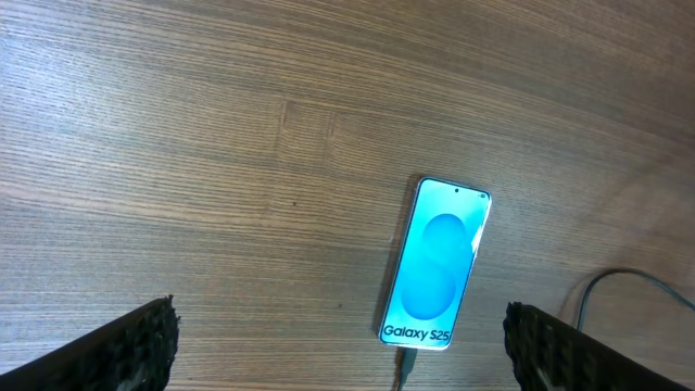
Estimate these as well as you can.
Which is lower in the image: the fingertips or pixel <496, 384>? In the image, pixel <496, 384> appears lower than the fingertips.
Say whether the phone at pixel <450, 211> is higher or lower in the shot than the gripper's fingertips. In the shot, the phone at pixel <450, 211> appears higher than the gripper's fingertips.
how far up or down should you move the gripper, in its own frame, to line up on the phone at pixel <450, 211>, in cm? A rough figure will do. The up/down offset of the phone at pixel <450, 211> from the tool axis, in the gripper frame, is 7cm down.
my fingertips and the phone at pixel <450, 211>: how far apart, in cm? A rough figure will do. The gap between the jaw tips and the phone at pixel <450, 211> is about 22cm.
